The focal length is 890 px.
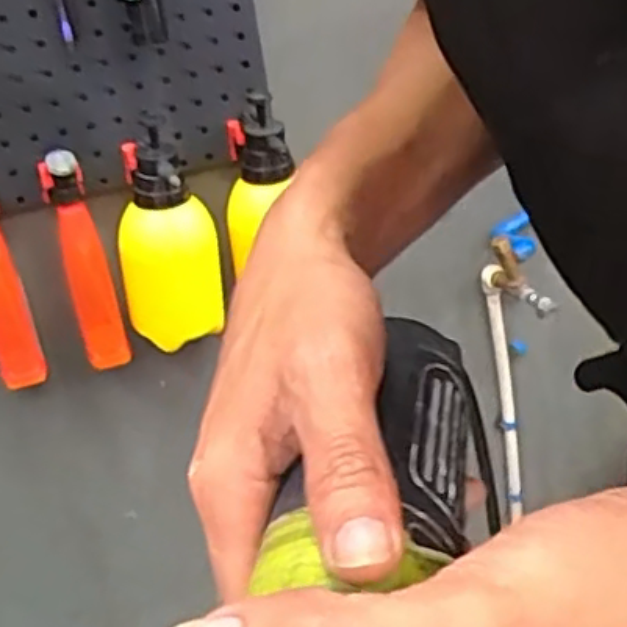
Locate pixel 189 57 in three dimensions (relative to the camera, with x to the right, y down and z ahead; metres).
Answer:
(-0.164, -0.340, 1.180)

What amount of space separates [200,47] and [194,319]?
36.2 centimetres

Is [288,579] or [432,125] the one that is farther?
[432,125]

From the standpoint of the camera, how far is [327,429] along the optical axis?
0.829 feet

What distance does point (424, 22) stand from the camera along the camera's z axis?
0.43 metres

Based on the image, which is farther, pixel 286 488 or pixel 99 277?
pixel 99 277

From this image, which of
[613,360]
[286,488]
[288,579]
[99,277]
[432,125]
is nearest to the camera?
[288,579]

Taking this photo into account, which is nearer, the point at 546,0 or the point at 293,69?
the point at 546,0

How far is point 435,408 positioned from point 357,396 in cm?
5.6

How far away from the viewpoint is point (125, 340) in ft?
3.86

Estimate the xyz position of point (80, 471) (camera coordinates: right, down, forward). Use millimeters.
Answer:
(-359, 244, 1359)

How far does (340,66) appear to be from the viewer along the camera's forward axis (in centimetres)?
117.0

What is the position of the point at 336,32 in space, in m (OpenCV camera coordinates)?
(0.030, -0.366, 1.167)

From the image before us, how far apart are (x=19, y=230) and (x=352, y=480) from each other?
0.99 meters

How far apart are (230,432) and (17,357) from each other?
94.6 cm

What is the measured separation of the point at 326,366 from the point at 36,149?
97.6 cm

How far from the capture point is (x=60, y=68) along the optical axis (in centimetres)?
112.3

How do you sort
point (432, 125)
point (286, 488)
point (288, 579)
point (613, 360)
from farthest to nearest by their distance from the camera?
point (613, 360), point (432, 125), point (286, 488), point (288, 579)

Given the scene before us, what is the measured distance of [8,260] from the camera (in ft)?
3.71

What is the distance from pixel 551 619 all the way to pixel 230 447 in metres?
0.11

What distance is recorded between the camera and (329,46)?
1170 mm

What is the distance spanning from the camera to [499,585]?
0.21 meters

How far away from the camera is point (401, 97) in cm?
37.8
